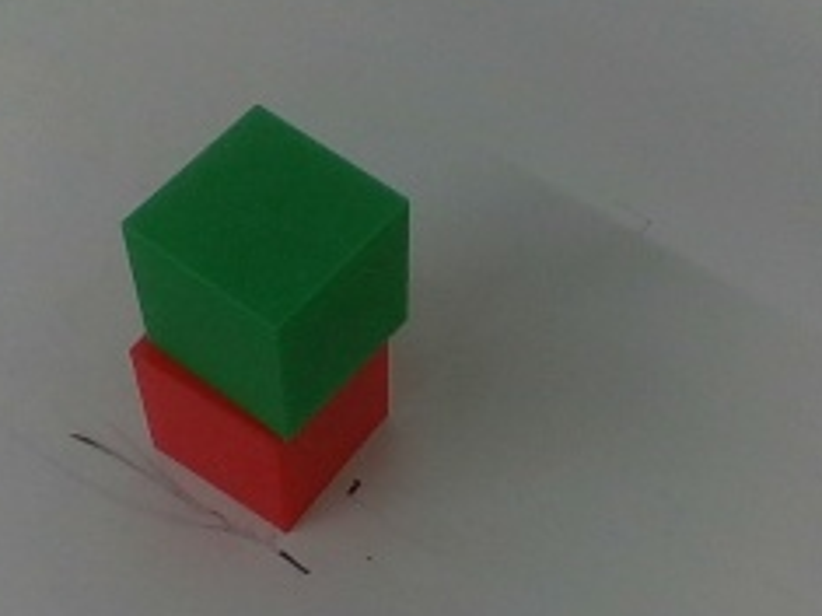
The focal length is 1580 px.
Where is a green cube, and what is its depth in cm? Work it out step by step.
Location: (267, 243)
Edge pixels: (182, 173), (367, 359)
Apparent size = sqrt((367 - 182)^2 + (359 - 173)^2) = 262 px
Real size: about 6.7 cm
Distance = focal length * real size / apparent size = 1580 * 6.7 / 262 = 40.4 cm
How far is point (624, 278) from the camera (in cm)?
49.6
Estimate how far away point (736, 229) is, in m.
0.506
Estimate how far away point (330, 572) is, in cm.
43.9
